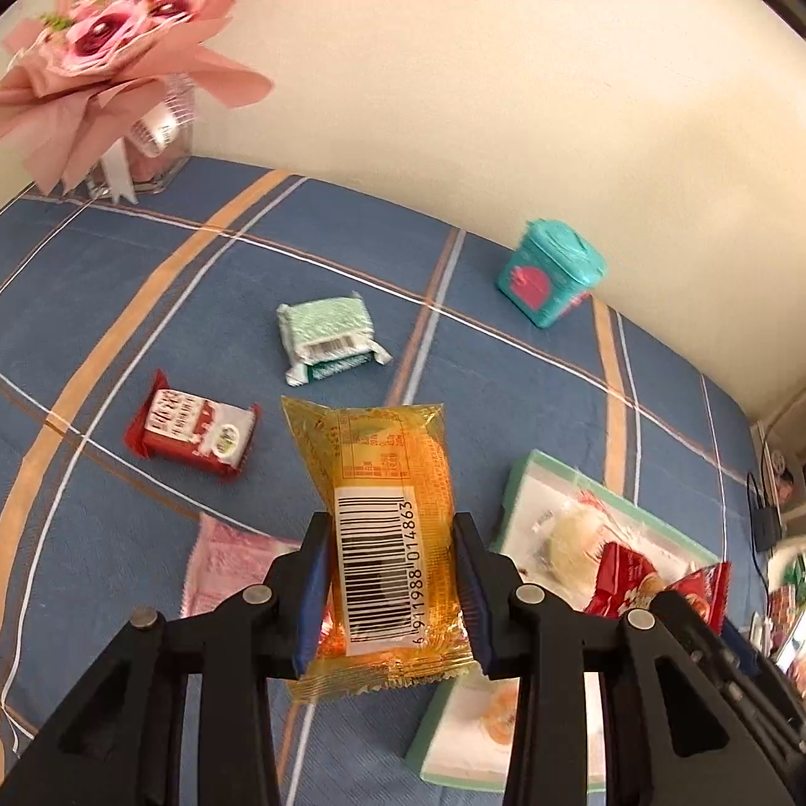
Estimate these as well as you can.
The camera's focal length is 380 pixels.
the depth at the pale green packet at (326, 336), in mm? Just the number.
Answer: 256
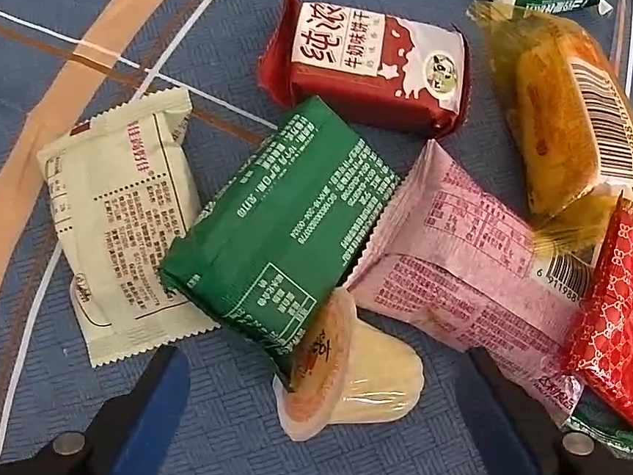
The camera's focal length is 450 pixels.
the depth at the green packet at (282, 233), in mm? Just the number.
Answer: 127
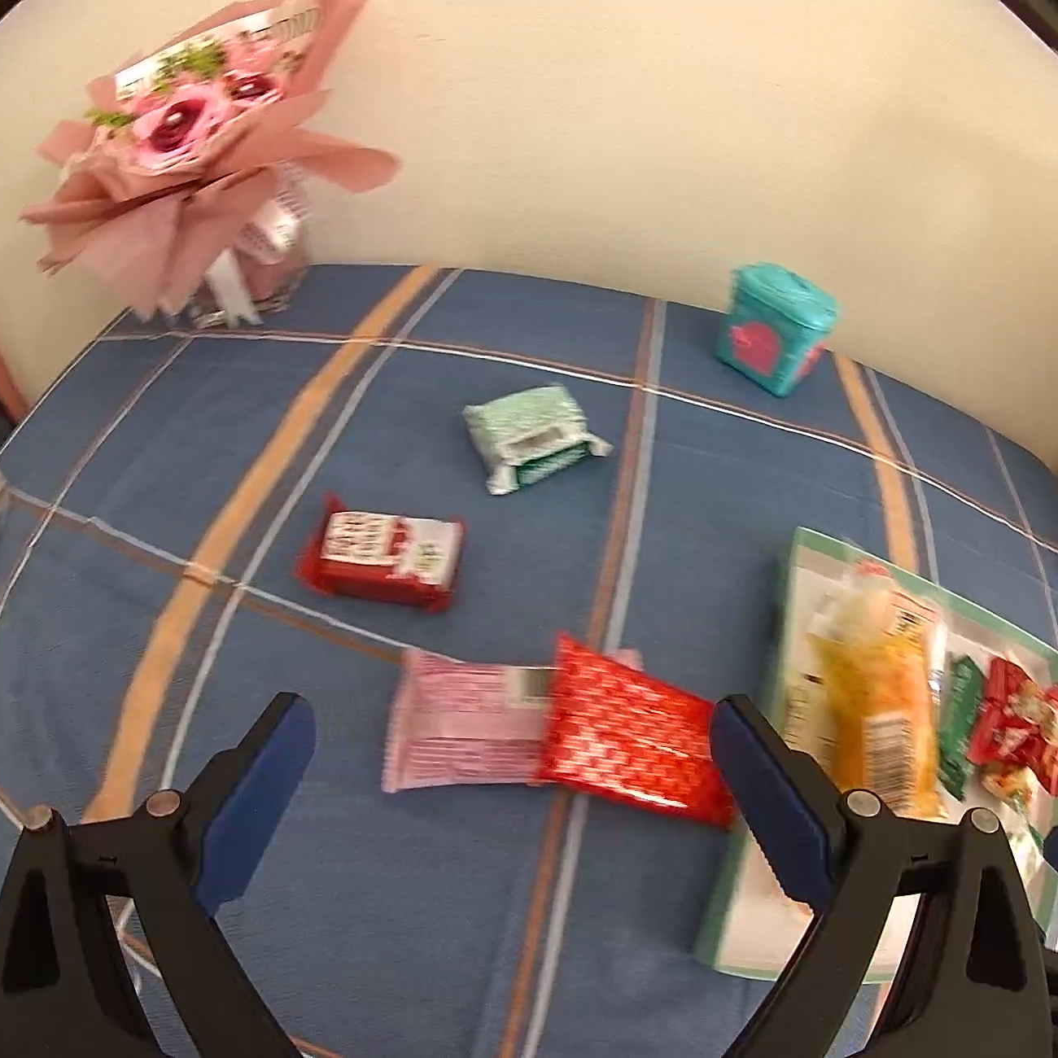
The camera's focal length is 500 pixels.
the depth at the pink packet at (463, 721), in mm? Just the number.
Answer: 190
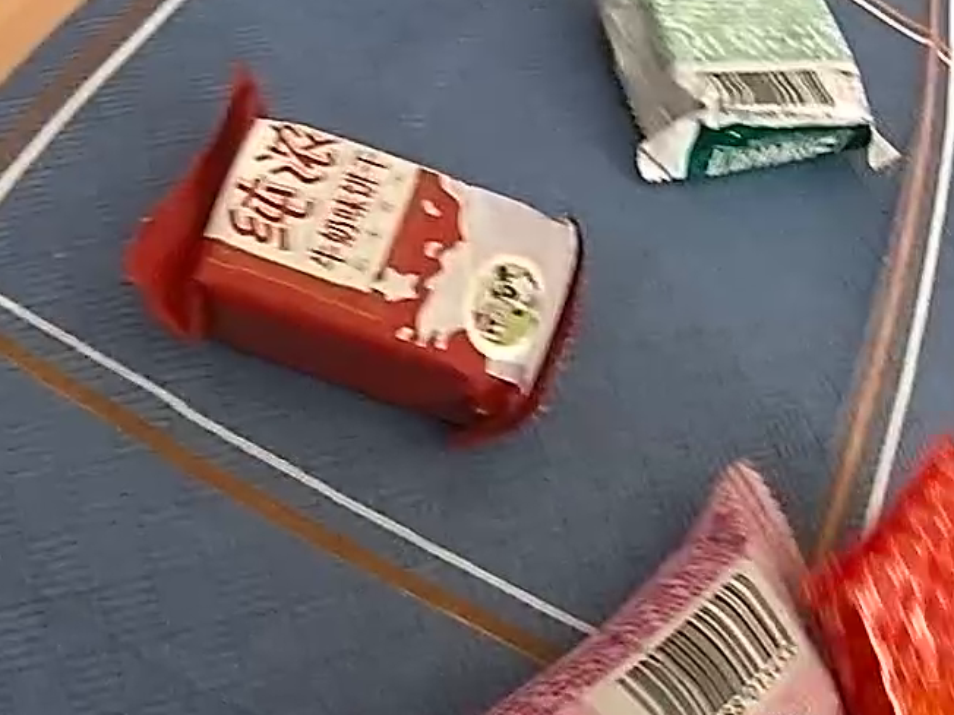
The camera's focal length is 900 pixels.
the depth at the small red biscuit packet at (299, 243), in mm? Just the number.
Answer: 151
